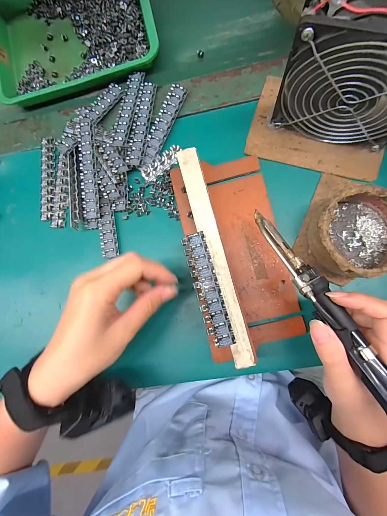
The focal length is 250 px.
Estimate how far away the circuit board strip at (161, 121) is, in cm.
29.7
